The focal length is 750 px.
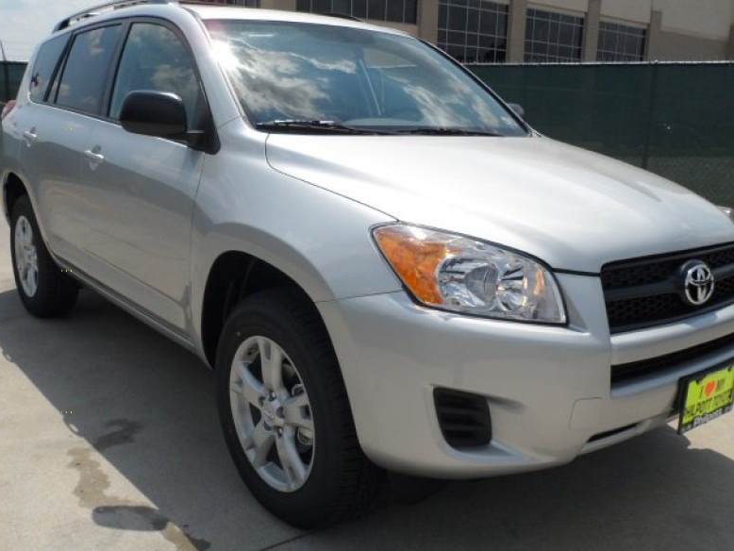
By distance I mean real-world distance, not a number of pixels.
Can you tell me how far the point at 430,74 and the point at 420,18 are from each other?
3174 centimetres

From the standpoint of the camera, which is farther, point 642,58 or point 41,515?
point 642,58

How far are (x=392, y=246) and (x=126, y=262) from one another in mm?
1757

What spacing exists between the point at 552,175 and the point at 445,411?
3.45 ft

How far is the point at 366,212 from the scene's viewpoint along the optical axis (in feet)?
7.51

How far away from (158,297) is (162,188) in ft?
1.62

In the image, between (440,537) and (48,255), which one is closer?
(440,537)

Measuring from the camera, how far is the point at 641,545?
2616 mm

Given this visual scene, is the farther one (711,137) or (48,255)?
(711,137)

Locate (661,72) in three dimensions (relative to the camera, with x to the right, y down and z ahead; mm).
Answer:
(3574, -2461, 9304)

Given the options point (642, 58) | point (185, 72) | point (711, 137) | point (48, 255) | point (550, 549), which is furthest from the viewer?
point (642, 58)

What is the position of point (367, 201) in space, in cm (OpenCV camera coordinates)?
(0, -23, 233)

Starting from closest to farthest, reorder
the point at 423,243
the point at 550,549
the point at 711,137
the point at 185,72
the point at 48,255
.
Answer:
1. the point at 423,243
2. the point at 550,549
3. the point at 185,72
4. the point at 48,255
5. the point at 711,137

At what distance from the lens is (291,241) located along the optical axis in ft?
7.88

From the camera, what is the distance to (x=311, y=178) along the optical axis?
250 cm

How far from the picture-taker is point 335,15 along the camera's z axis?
4120 mm

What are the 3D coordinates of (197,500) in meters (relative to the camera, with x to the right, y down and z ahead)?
(-0.64, 0.85, 2.80)

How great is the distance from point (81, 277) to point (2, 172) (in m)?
1.47

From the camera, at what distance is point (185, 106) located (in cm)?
311

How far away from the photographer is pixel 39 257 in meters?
4.63

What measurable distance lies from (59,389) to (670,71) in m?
8.07

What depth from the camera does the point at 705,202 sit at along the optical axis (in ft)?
9.78

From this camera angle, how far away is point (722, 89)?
886 centimetres
